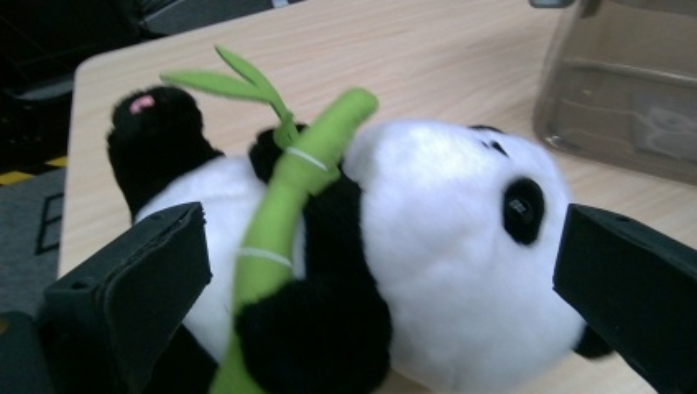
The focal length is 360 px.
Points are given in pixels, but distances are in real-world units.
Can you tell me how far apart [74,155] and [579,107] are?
40.3cm

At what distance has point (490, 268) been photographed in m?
0.131

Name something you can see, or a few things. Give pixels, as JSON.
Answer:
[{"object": "green bamboo stalk", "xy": [283, 222]}]

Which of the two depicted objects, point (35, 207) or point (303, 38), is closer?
point (303, 38)

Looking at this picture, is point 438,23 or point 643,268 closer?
point 643,268

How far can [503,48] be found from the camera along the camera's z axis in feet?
1.164

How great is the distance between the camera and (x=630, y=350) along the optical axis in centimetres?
6.8

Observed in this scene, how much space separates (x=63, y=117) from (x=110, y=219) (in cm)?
132.1

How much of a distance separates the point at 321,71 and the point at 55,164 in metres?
1.199

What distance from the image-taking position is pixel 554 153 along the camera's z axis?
278mm

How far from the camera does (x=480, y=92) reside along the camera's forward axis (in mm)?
321

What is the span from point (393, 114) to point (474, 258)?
0.675 feet

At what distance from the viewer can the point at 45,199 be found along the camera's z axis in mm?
1077

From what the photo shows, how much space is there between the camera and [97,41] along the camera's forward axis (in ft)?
4.585

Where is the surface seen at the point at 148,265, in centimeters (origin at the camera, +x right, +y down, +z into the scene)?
(-3.7, 1.2, 6.5)

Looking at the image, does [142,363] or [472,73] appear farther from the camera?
[472,73]

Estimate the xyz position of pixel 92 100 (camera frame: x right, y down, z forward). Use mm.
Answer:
(-252, -95, 349)

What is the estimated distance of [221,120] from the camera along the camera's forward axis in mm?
321
